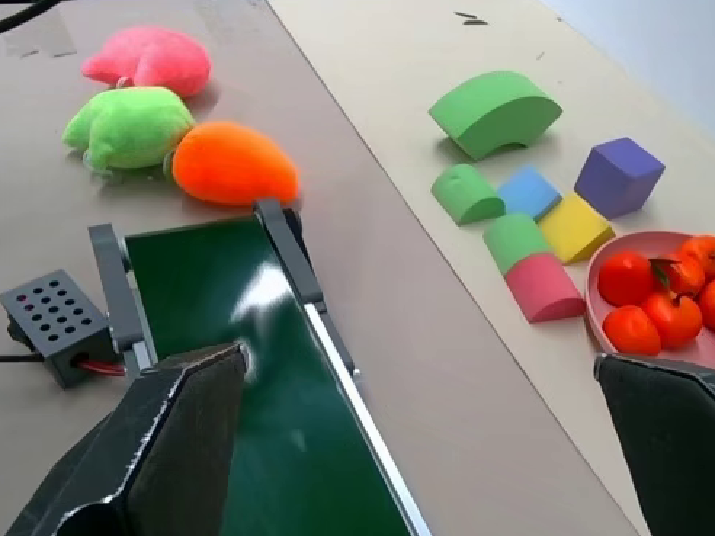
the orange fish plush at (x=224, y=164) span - 0.093 m
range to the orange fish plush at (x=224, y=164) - 0.433 m
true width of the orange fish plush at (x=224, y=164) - 0.063 m
